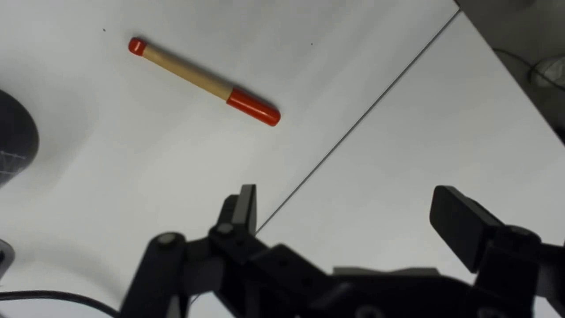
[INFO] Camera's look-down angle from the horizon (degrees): 65
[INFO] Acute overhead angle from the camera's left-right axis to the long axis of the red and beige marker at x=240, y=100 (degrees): 30
